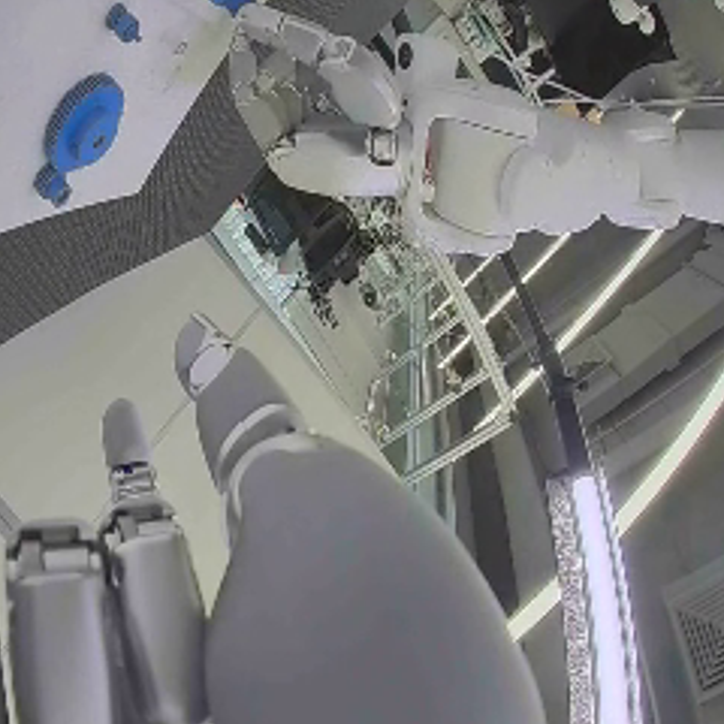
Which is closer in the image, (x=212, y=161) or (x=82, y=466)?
(x=212, y=161)

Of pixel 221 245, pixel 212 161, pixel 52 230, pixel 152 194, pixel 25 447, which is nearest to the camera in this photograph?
pixel 52 230

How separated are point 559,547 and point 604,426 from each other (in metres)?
3.546

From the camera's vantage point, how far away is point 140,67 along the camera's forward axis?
24.8 centimetres

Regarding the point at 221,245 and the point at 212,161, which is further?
the point at 221,245

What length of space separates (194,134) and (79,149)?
218 mm

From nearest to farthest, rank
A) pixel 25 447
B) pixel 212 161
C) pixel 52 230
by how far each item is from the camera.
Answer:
pixel 52 230 < pixel 212 161 < pixel 25 447

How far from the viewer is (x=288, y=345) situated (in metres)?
1.487

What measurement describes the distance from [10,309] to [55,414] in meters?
0.621

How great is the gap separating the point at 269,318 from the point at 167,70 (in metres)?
1.217

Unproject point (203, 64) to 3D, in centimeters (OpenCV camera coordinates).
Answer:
(-12.1, -21.8, 32.1)

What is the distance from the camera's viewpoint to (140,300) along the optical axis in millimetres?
1120

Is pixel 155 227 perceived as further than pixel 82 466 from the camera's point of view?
No

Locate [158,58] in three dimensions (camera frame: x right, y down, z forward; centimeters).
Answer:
(-13.3, -19.1, 26.0)

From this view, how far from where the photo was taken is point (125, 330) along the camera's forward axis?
1.040 meters

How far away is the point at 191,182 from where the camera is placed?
1.710 feet

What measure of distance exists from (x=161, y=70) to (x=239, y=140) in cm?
28.7

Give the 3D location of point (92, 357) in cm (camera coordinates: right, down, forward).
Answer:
(-69.2, -4.0, 91.5)

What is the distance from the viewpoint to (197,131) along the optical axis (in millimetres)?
417

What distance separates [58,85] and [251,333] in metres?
1.268

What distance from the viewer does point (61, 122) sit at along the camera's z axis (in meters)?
0.198

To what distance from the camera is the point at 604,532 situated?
2.017 ft

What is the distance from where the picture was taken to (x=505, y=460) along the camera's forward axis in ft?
10.489
